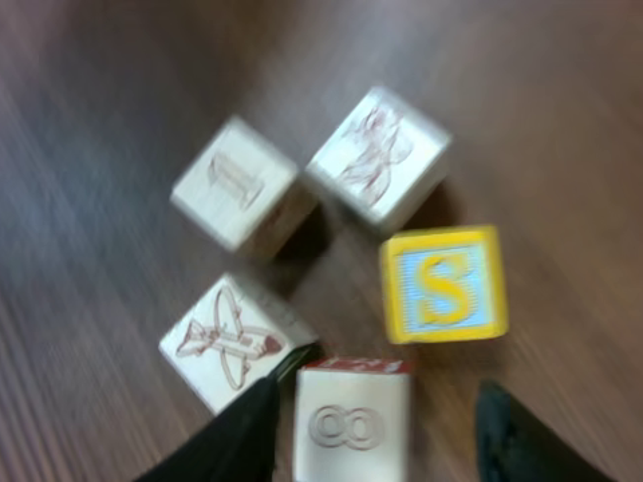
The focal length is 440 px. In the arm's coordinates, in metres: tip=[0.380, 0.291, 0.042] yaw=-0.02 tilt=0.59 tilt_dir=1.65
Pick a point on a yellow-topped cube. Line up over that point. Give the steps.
Yellow-topped cube: at (445, 303)
Where the gripper would land: (383, 381)
Offset right in the image ~ 0.018 m
Offset up in the image ~ 0.021 m
Image right, in the arm's axes = (cos(yaw), sin(yaw)) = (cos(-0.02), sin(-0.02)) = (1.000, -0.020)
Image up, in the arm's axes = (-sin(yaw), cos(yaw)) = (0.020, 1.000)
Move = offset right * image right + offset up * image up = 0.018 * (1.000, -0.020) + 0.021 * (0.020, 1.000) = (0.018, 0.021) m
New position = tip + move = (0.380, 0.291) + (0.018, 0.021) = (0.398, 0.312) m
Distance to move = sqrt(0.018**2 + 0.021**2) = 0.028 m
Lined up already (within 0.02 m)? 0.028 >= 0.02, so no
